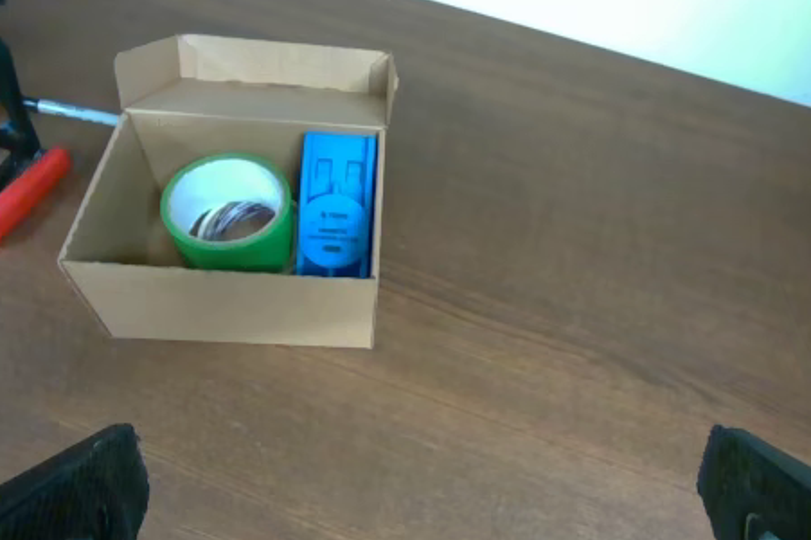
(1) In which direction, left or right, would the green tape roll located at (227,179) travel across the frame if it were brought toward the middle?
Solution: right
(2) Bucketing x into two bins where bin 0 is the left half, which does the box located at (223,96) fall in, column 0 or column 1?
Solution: column 0
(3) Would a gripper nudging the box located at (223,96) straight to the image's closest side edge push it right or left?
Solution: left
